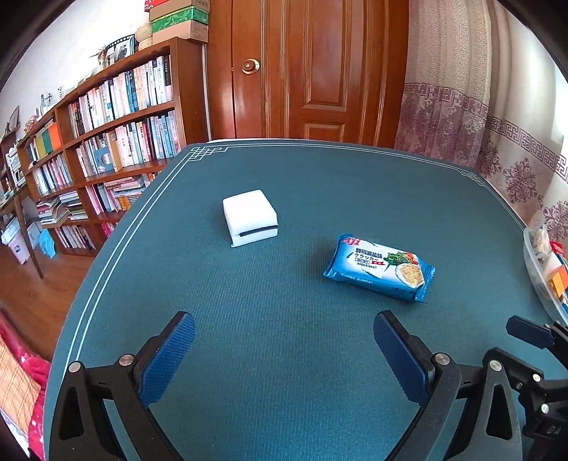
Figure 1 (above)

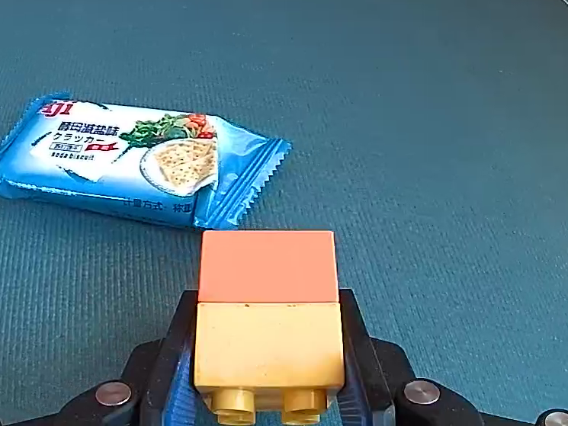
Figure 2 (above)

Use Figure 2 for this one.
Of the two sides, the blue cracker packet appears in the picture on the left.
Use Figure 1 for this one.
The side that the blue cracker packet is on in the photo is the right.
